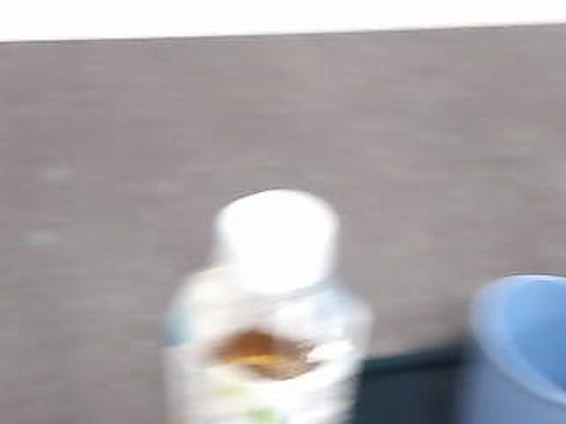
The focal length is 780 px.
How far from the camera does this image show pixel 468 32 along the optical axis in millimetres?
853

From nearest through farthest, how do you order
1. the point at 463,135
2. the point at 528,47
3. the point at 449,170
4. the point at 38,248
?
the point at 38,248 → the point at 449,170 → the point at 463,135 → the point at 528,47

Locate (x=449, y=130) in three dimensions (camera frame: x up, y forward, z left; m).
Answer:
(0.072, 0.696, -0.147)

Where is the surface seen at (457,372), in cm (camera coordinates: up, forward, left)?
(-9.9, 47.5, -10.8)

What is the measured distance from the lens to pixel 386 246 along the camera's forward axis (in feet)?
1.864

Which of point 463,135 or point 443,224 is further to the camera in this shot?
point 463,135

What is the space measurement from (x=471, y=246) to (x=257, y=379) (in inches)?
13.42

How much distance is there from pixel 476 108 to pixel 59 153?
0.373 meters

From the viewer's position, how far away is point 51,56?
2.368 feet

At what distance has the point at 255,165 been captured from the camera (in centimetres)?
62.7

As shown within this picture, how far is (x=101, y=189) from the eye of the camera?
58.4 centimetres

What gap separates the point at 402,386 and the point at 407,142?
270 mm

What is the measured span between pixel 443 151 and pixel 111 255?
0.300 metres

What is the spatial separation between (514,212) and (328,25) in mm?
307

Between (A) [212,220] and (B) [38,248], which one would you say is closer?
(B) [38,248]

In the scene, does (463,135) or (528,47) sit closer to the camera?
(463,135)

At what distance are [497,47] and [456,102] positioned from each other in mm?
135

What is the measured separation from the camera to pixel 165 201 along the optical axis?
581mm

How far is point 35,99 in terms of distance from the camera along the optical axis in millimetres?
667

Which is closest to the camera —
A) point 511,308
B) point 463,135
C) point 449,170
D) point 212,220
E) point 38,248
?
point 511,308

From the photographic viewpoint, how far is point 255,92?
711mm

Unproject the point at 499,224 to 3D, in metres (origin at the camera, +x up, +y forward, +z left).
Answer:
(-0.009, 0.603, -0.167)

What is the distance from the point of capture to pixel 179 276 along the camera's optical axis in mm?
522
